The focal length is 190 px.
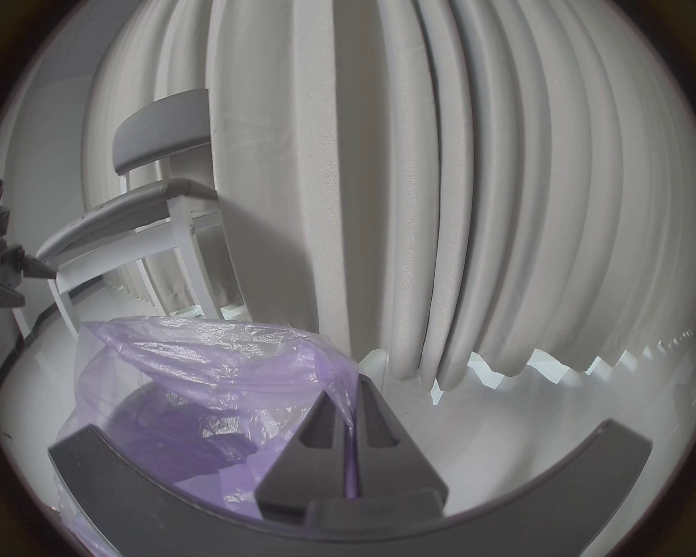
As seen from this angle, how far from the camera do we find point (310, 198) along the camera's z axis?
298mm

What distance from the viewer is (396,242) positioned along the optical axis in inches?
10.67

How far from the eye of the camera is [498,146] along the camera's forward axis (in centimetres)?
14.4

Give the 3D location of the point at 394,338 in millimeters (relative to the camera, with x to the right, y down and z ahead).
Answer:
(88, 113, 341)

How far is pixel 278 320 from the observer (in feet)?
1.41

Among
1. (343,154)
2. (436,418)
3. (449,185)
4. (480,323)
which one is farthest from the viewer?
(436,418)

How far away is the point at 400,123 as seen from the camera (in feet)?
0.62

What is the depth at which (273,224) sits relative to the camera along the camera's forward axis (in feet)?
1.12

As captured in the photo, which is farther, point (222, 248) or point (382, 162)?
point (222, 248)

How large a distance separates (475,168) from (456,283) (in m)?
0.14

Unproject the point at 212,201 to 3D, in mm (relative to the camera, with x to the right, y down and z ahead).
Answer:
(-246, -142, 281)

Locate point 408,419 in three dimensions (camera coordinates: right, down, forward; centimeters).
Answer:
(11.9, 27.3, 30.4)

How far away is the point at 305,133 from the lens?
255 millimetres

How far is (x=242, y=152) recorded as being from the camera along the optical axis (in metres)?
0.27

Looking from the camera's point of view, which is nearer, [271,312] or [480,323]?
[480,323]

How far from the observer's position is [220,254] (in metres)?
0.58

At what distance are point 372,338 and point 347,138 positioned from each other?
387 millimetres

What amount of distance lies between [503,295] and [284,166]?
0.48 metres

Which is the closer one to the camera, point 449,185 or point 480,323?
point 449,185

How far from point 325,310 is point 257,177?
28.6 centimetres

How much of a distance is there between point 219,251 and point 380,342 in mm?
605

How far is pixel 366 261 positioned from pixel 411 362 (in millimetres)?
214

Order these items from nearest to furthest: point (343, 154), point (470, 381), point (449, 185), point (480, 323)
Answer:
1. point (449, 185)
2. point (343, 154)
3. point (480, 323)
4. point (470, 381)
